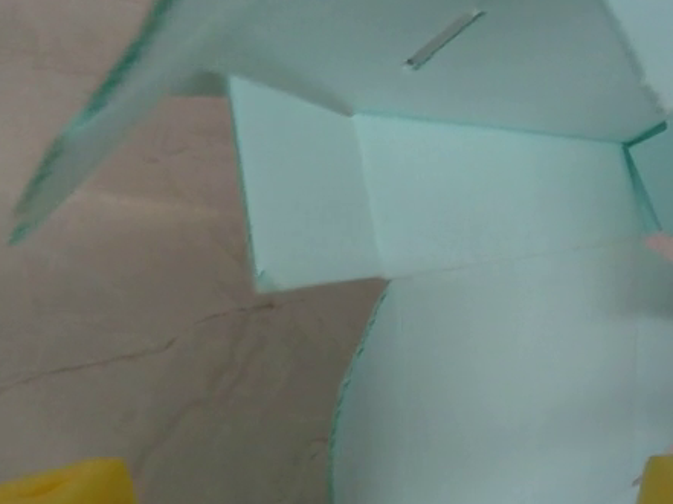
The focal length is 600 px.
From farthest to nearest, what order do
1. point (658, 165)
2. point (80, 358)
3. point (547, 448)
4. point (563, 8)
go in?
point (658, 165) → point (547, 448) → point (80, 358) → point (563, 8)

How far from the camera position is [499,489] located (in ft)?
0.57

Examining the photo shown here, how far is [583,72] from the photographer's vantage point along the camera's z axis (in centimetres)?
14.6

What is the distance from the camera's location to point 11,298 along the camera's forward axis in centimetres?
15.5

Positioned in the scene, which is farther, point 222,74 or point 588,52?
point 588,52

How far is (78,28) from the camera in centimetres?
19.3

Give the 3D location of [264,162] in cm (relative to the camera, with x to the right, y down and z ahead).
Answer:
(-1.2, -1.5, 10.1)

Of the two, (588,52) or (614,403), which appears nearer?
(588,52)

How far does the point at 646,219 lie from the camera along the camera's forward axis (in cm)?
22.5

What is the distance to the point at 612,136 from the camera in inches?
8.14

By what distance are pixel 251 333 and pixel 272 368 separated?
0.50 inches

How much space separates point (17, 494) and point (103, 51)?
6.01 inches

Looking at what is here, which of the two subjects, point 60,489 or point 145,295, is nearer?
point 60,489

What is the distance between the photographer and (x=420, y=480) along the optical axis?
148mm

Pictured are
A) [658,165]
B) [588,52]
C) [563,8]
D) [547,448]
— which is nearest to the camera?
[563,8]

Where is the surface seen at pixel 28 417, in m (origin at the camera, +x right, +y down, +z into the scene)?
(-0.073, 0.040, 0.147)

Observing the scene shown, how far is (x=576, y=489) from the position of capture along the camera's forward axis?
0.680ft

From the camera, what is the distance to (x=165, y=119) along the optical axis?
0.652ft

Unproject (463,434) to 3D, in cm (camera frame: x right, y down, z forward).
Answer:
(3.4, 4.9, 15.9)

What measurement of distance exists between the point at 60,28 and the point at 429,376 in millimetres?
152

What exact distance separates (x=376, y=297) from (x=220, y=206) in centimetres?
6.6

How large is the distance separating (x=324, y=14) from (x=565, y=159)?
122mm

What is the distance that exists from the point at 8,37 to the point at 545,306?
0.18m
